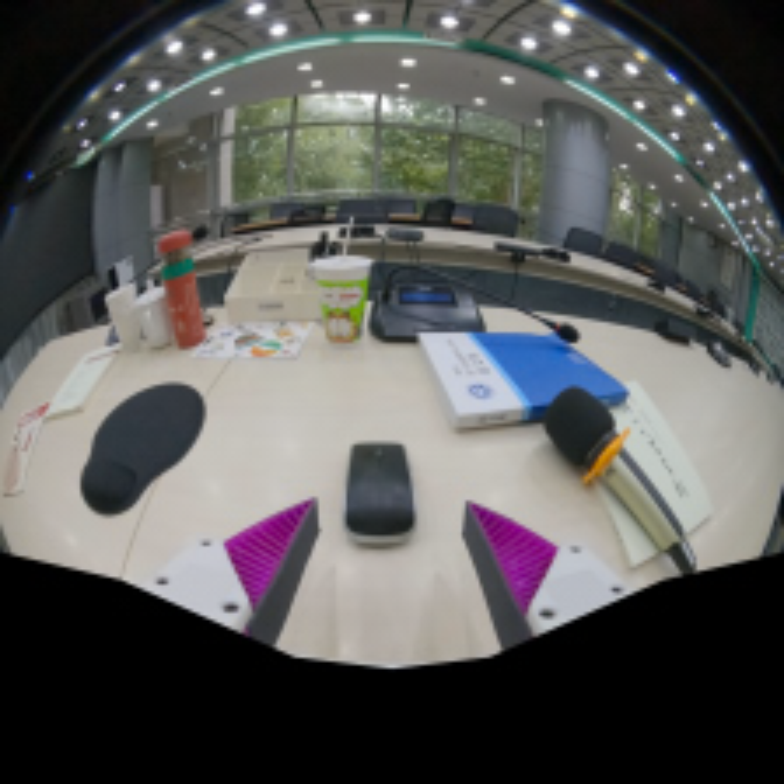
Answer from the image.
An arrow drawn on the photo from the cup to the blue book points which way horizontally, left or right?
right
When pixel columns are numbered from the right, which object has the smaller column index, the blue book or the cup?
the blue book
